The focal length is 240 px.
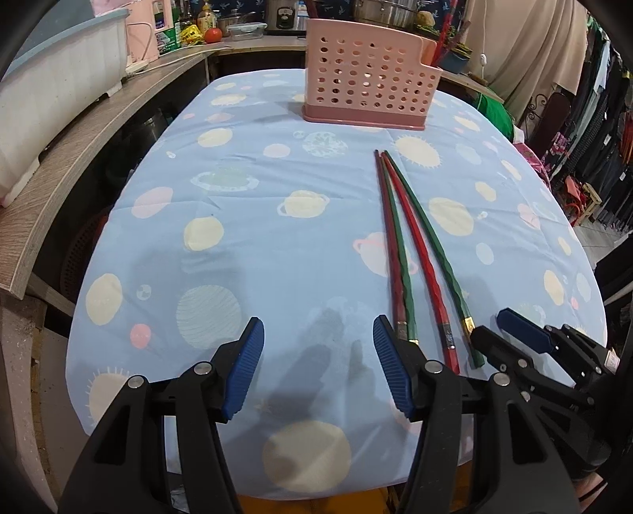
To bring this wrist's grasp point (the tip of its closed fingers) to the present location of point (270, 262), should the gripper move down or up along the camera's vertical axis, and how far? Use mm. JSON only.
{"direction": "up", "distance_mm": 30}

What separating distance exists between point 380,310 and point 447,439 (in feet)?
0.390

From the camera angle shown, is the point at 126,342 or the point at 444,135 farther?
the point at 444,135

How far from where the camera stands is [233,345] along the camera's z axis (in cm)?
9.2

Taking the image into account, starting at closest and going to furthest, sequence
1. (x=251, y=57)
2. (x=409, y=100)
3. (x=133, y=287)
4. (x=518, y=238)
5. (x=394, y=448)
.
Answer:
(x=394, y=448)
(x=133, y=287)
(x=518, y=238)
(x=409, y=100)
(x=251, y=57)

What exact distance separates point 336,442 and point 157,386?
0.104 m

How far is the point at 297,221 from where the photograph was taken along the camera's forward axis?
0.643 feet

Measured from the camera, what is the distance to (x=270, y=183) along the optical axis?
0.218m

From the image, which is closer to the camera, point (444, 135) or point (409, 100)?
point (409, 100)

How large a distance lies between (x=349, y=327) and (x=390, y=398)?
55mm

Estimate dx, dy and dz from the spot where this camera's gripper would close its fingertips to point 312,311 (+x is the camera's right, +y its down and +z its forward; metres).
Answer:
(-0.003, 0.001, 0.027)

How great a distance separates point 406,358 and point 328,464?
3.61 inches

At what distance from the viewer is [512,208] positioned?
236 millimetres

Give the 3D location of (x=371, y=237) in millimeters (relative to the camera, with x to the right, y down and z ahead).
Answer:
(44, -15, 193)

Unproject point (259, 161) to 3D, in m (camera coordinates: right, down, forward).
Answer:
(-0.060, -0.098, 0.235)

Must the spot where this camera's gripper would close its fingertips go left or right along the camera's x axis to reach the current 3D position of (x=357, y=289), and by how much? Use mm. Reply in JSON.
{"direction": "right", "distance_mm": 28}

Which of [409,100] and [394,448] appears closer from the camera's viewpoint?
[394,448]

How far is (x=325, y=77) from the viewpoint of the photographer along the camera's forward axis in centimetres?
24.0

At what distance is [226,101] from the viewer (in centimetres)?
32.7

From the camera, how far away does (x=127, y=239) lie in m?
0.174

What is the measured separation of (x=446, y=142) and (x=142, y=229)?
0.400 metres

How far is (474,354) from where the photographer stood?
5.56 inches

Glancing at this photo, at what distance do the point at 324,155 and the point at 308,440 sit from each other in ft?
0.836

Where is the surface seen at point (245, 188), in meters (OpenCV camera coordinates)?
(-0.066, -0.063, 0.213)

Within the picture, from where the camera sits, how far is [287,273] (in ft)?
0.560

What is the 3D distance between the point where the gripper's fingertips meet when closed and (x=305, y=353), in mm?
29

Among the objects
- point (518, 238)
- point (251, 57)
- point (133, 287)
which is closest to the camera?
point (133, 287)
